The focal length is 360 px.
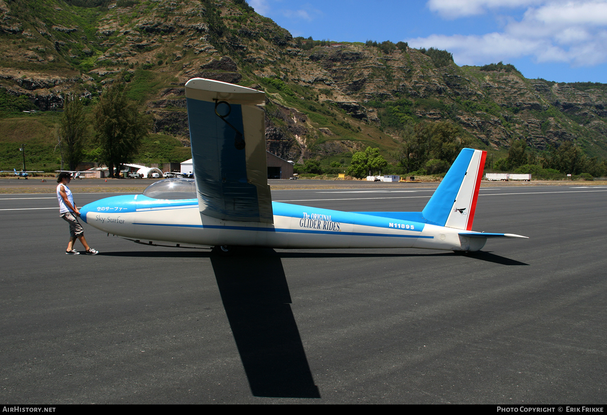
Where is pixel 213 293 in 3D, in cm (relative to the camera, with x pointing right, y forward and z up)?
(-151, 602, -146)

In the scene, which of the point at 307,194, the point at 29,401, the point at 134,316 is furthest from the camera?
the point at 307,194

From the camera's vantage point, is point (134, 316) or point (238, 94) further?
point (134, 316)

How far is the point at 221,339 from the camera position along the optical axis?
14.4ft

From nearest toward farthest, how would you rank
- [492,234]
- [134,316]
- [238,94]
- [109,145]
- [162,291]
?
[238,94], [134,316], [162,291], [492,234], [109,145]

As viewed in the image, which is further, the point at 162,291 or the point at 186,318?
the point at 162,291

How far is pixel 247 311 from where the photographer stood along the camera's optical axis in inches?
208

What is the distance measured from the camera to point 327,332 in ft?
15.2

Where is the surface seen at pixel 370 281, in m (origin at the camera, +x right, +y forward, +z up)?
(1.31, 6.95, -1.44)

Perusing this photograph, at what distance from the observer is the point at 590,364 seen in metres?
4.04

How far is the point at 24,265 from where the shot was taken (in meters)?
7.42

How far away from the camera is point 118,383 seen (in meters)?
3.38

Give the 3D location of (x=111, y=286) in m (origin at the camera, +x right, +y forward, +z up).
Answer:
(-3.34, 6.20, -1.38)

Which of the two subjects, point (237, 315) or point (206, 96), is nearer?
point (206, 96)

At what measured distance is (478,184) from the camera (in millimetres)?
8812

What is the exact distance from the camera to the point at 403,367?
3818 mm

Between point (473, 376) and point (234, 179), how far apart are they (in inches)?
180

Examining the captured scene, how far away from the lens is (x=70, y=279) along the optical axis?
6.54 meters

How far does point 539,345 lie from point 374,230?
14.3 feet

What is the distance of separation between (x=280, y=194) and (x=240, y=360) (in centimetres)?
2720

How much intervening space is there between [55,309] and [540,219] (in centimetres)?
1914

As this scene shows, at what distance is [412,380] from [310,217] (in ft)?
16.5

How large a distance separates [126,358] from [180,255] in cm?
496
